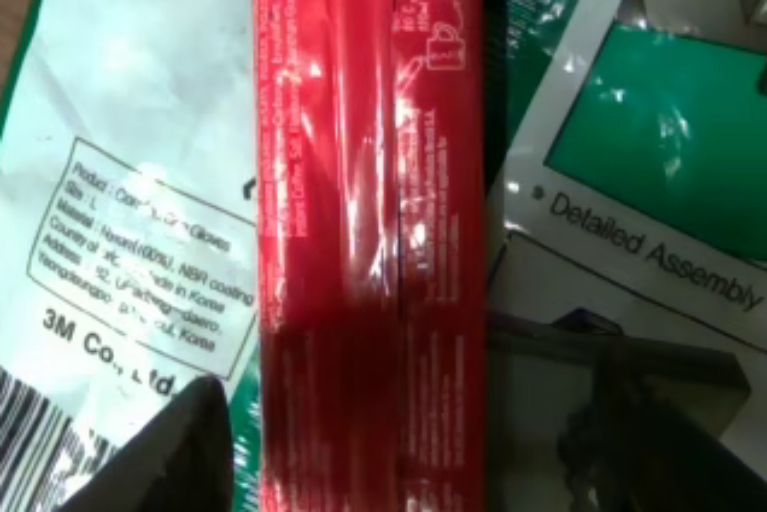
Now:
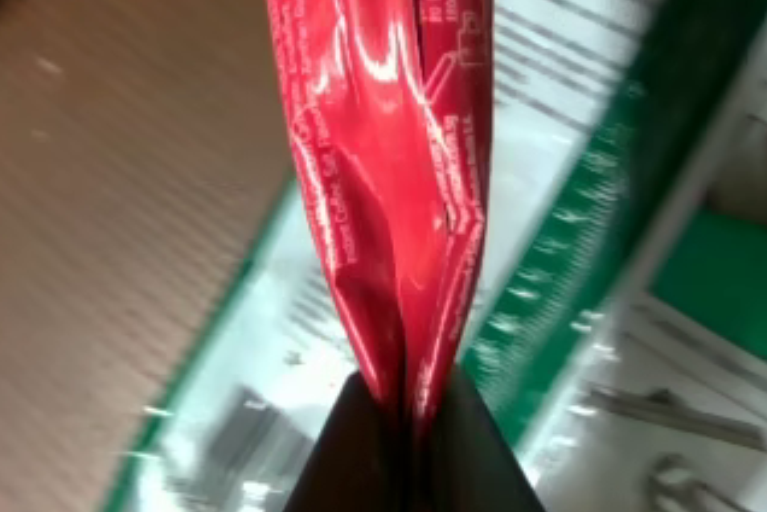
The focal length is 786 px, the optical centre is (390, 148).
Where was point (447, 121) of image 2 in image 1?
moved
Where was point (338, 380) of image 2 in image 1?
[113, 338]
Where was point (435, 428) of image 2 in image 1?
on the gripper
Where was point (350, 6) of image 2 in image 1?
moved
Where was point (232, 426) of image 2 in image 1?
out of view
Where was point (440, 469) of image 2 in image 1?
on the gripper
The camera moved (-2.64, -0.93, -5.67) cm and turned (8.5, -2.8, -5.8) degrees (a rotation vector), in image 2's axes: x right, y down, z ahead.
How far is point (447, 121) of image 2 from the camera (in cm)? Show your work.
Match in image 1: it moved, so can't triangulate
Estimated depth ≈ 8.1 cm
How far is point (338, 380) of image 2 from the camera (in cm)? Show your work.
Match in image 1: (113, 338)
Lens distortion: small
With the camera's turn undone = (113, 338) rotated by (-8.5, 2.8, 5.8) degrees = (120, 434)
Parallax in x = 120 - 338 = -218 px
Pixels from centre = 120 - 390 = -270 px
Depth = (focal length · move right - pixels from centre · move ahead) / parallax = (786 · (-2.64) - (-270) · (-5.67)) / (-218) = (-2075.04 - 1530.9) / (-218) = -3605.94 / (-218) = 16.5 cm
